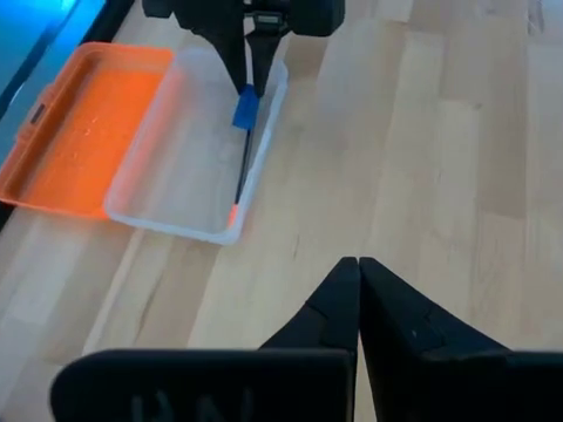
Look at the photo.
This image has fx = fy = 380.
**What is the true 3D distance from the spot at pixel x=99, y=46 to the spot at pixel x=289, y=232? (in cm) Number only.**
34.6

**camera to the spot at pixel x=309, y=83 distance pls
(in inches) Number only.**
17.6

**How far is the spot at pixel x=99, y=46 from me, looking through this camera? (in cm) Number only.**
49.4

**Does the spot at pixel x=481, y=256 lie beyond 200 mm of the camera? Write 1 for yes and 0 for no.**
1

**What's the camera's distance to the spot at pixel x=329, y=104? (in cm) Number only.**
42.8

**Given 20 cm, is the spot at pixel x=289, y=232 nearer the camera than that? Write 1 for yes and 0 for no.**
0

